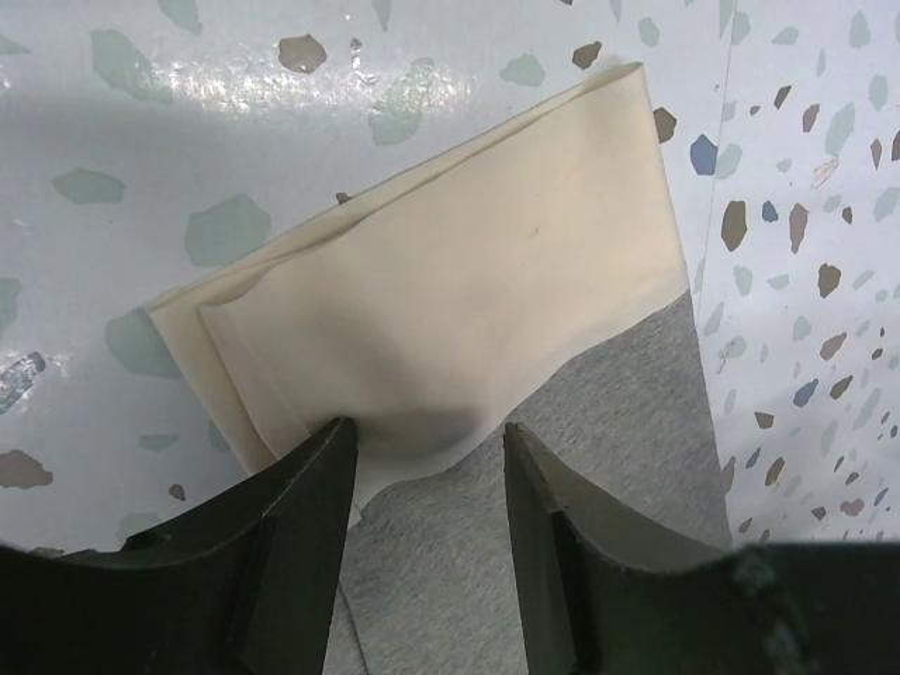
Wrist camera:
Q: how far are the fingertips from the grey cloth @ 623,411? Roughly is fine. Looks like 9 centimetres.
